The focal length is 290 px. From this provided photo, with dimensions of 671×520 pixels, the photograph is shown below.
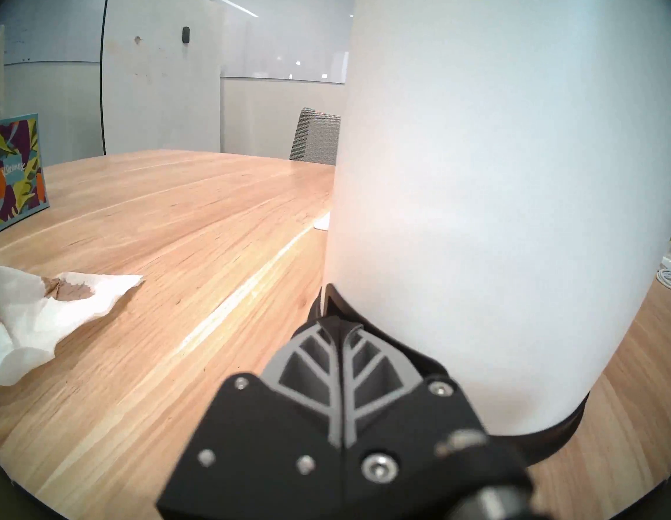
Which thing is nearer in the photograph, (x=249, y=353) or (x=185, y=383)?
(x=185, y=383)

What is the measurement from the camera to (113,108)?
1553mm

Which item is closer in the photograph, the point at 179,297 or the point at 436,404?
the point at 436,404

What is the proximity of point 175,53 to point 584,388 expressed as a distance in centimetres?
271.9

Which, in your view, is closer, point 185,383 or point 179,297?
point 185,383

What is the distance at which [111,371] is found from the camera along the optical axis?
0.427ft

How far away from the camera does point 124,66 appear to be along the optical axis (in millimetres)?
1505

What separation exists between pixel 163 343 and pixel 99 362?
35 mm

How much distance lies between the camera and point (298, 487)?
47 mm

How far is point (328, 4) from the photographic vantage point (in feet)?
6.857

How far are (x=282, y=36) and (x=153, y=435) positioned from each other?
10.001 ft

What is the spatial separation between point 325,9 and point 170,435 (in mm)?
2997

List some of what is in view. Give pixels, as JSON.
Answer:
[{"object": "white step bin", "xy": [517, 208]}, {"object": "crumpled white tissue", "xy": [29, 314]}, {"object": "colourful tissue box", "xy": [7, 172]}]

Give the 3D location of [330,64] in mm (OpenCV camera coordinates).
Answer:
(-51, -1713, 2302)

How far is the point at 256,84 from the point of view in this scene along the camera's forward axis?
2523 millimetres

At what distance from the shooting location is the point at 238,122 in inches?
106.98

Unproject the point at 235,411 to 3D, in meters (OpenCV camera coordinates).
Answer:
(-0.024, 0.036, 0.064)

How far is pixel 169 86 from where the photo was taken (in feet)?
6.286
